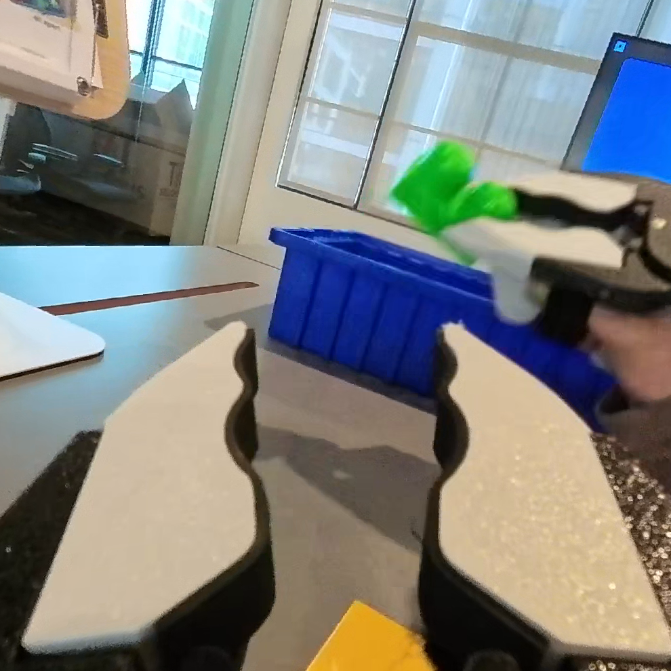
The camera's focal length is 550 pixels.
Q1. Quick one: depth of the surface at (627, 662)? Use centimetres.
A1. 5.8cm

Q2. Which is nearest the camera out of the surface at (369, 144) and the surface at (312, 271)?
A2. the surface at (312, 271)

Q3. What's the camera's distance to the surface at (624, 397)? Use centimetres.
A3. 31.8cm

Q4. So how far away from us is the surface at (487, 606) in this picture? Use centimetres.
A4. 6.4cm

